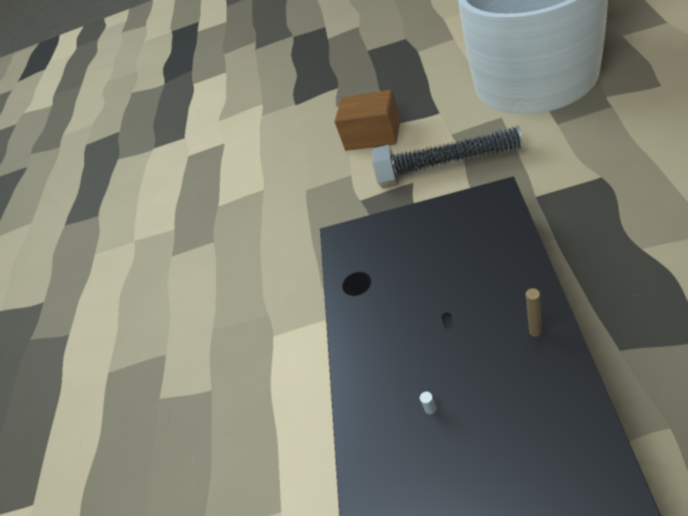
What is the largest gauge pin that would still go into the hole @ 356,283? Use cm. 1.6
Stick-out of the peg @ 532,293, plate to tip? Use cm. 2.9
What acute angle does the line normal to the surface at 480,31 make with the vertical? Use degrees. 89
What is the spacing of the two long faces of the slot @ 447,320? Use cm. 0.5
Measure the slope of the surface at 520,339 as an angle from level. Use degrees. 0
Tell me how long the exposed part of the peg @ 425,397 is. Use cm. 1.1
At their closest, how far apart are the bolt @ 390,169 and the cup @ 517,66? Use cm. 3.1
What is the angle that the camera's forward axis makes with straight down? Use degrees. 44
